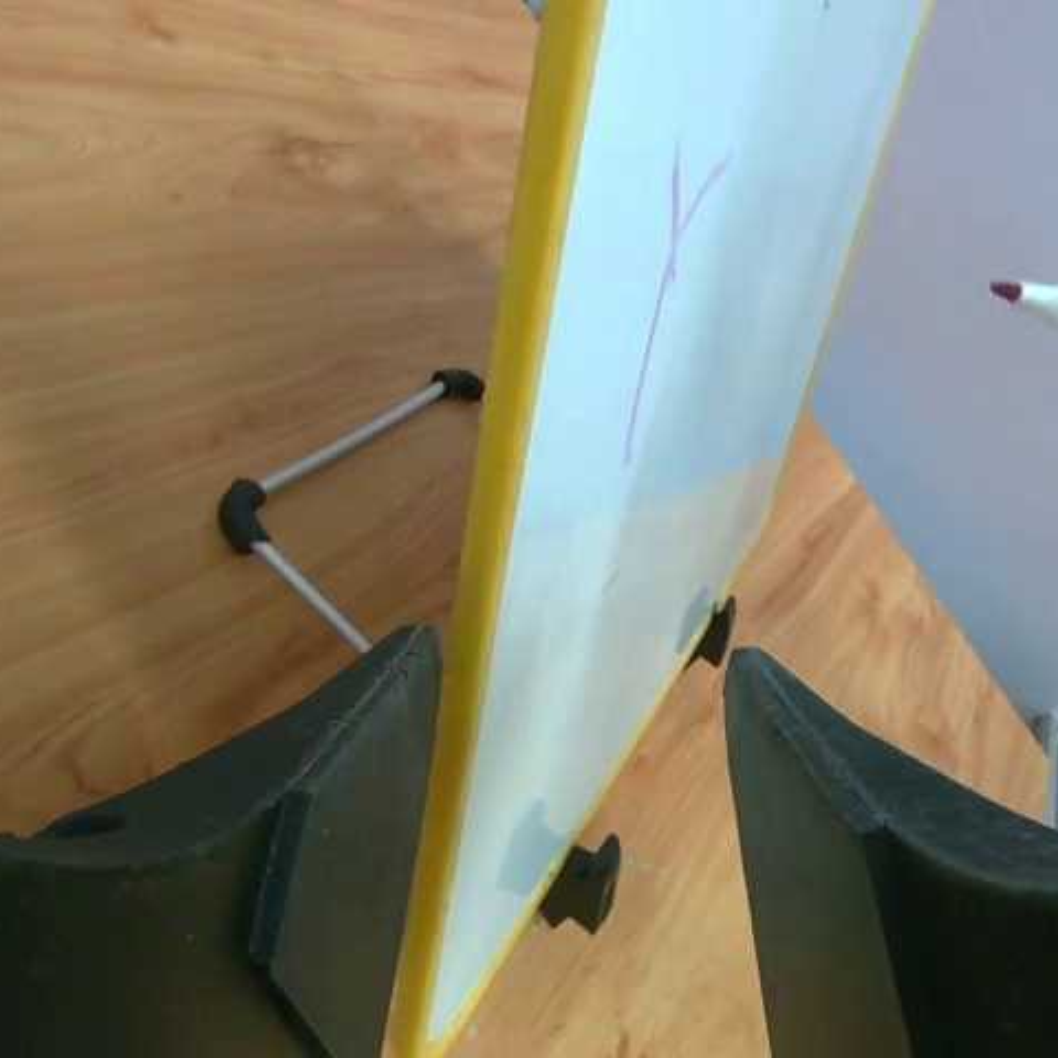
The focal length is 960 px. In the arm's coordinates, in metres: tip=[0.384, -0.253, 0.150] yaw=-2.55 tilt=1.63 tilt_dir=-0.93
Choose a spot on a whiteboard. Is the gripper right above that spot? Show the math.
Whiteboard: pixel (713, 104)
Going straight down, the gripper lands at: (516, 700)
Error right in the picture ~ -0.024 m, after correcting for the viewing angle (in raw pixels, the point is right of the landing spot)
Error up in the picture ~ 0.068 m
Picture right, in the arm's axes = (cos(yaw), sin(yaw)) = (cos(-2.55), sin(-2.55)) = (-0.830, -0.558)
Picture up, in the arm's axes = (-sin(yaw), cos(yaw)) = (0.558, -0.830)
Move = error right * picture right + error up * picture up = -0.024 * (-0.830, -0.558) + 0.068 * (0.558, -0.830) = (0.058, -0.043) m
New position = tip + move = (0.384, -0.253) + (0.058, -0.043) = (0.442, -0.296) m
Length of the move = sqrt(0.058**2 + (-0.043)**2) = 0.072 m
Lined up (within 0.02 m)? 0.072 >= 0.02, so no
